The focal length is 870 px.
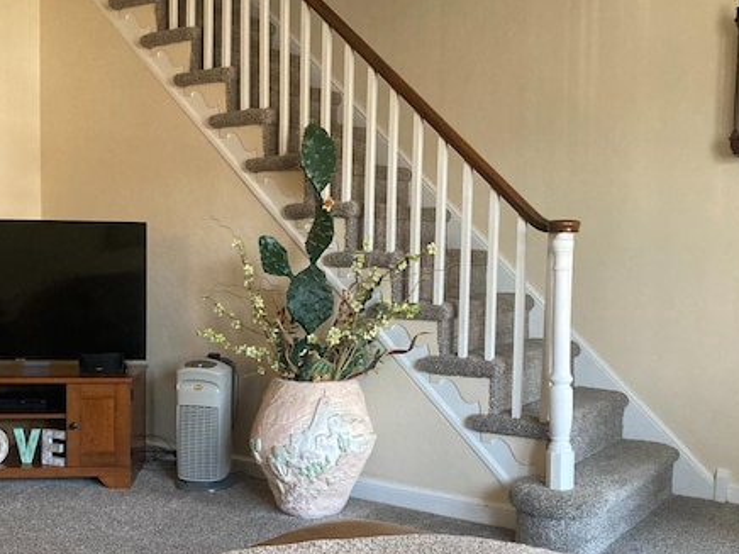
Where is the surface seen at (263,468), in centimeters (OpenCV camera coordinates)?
(-42, 77, 348)

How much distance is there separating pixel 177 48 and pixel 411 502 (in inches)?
97.0

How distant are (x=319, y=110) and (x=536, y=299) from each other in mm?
1447

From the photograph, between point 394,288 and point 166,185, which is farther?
point 166,185

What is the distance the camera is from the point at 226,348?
13.3 ft

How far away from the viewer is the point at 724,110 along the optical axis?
3688mm

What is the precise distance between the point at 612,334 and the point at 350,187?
1.37m

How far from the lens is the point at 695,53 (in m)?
3.75

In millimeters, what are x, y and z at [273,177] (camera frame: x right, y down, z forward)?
(-441, -460, 4057)

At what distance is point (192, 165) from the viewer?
4.29 m

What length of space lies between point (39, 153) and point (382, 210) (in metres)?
2.07

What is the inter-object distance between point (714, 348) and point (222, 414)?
216 cm

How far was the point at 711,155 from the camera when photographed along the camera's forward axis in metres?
3.72

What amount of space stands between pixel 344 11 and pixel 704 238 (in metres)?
2.28

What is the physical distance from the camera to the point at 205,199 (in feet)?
14.0

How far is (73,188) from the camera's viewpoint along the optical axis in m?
4.73

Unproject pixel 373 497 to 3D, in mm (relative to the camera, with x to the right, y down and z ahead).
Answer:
(18, 941, 3699)

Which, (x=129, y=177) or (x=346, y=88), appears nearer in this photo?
(x=346, y=88)

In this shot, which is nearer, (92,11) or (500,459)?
(500,459)

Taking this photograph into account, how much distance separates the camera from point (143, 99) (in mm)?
4449

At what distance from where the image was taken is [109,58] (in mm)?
4574
